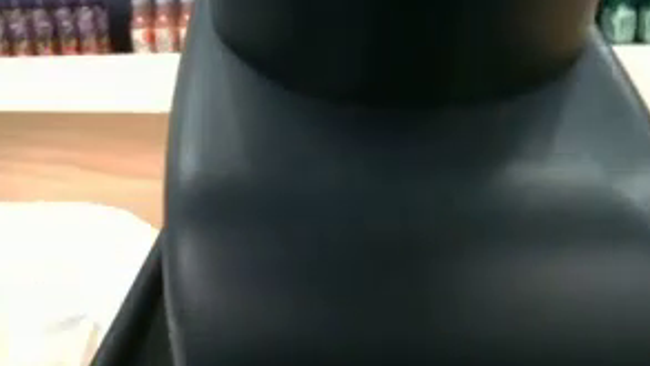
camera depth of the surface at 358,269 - 0.050 m.
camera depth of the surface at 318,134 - 0.053 m.
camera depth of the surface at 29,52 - 2.084 m.
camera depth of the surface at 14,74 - 0.567 m.
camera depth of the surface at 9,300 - 0.408 m.
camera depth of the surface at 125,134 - 0.601 m.
